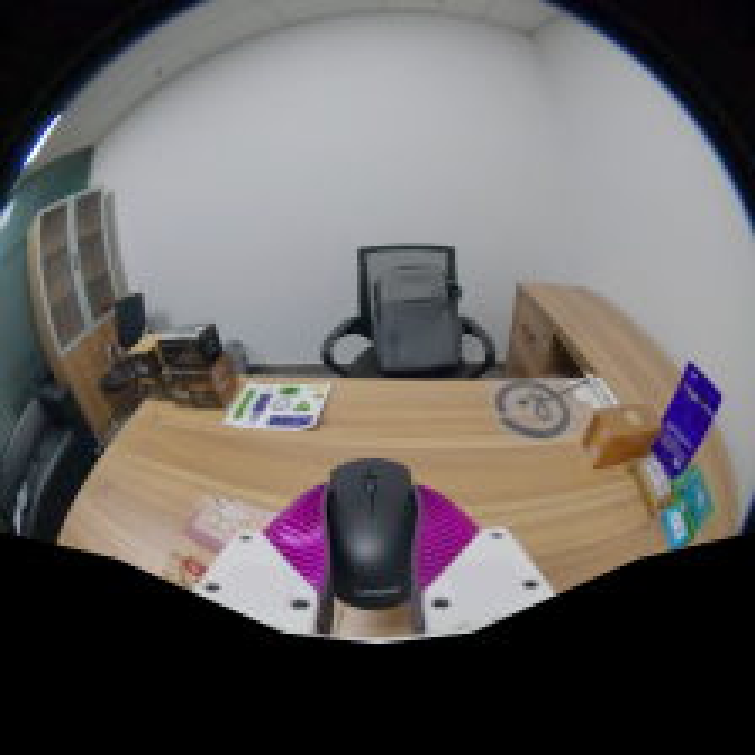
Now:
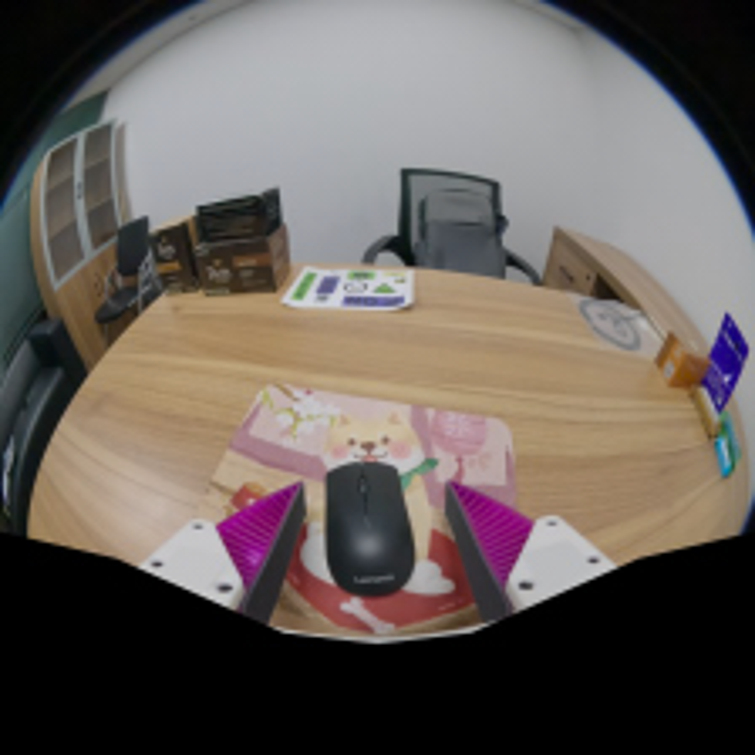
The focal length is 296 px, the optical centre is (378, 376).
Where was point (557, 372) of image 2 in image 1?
[432, 482]
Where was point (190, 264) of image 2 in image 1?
[161, 382]
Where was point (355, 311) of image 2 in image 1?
[274, 431]
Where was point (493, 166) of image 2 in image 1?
[455, 227]
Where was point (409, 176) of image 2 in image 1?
[366, 255]
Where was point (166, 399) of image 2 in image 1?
[149, 494]
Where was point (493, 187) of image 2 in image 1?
[449, 253]
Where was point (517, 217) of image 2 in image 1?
[484, 275]
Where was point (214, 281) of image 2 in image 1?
[179, 398]
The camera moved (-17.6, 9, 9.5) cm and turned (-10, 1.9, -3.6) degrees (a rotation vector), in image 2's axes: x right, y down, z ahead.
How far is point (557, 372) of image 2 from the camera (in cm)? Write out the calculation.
Match in image 1: (432, 482)
Lens distortion: too large to triangulate
Depth by eye ≈ 33.2 cm
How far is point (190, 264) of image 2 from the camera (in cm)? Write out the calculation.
Match in image 1: (161, 382)
Lens distortion: too large to triangulate
Depth by eye ≈ 43.7 cm
